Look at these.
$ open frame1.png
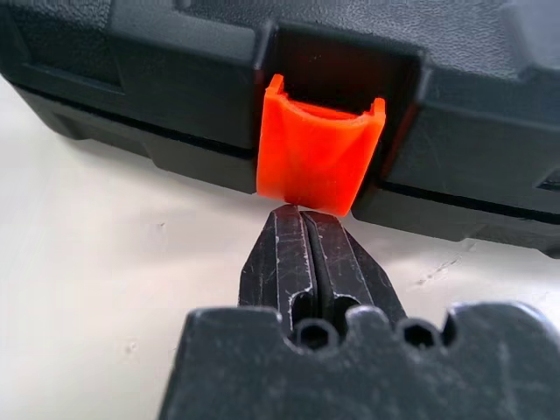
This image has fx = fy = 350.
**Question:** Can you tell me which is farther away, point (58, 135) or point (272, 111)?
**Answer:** point (58, 135)

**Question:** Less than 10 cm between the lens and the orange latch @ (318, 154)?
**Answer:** yes

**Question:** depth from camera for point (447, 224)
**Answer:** 10.3 cm

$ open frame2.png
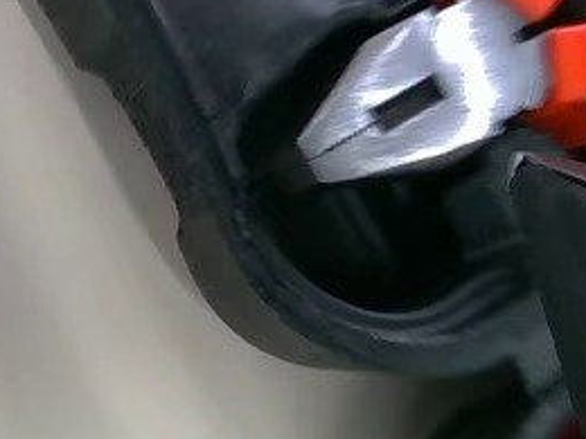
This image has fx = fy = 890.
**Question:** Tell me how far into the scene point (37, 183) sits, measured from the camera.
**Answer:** 13.8 cm

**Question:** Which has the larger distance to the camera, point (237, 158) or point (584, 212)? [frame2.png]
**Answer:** point (237, 158)

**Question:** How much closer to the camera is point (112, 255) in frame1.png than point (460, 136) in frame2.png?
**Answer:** 2.5 cm

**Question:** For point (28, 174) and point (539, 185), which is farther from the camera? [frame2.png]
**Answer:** point (28, 174)

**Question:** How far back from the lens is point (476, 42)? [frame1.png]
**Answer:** 6.7 cm

